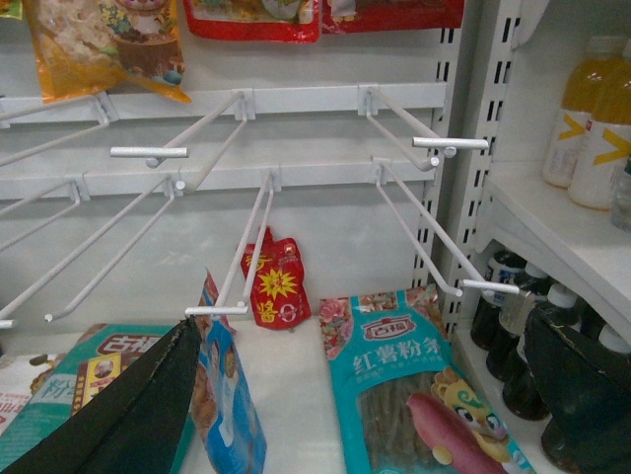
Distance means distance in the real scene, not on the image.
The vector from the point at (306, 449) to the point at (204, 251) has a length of 12.4 inches.
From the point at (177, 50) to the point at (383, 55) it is 9.4 inches.
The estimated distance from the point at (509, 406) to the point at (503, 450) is 6.4 inches.
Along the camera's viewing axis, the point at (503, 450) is 17.0 inches out.
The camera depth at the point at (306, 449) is 18.5 inches.
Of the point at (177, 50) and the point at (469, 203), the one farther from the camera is the point at (469, 203).
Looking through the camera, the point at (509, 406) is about 22.7 inches away.
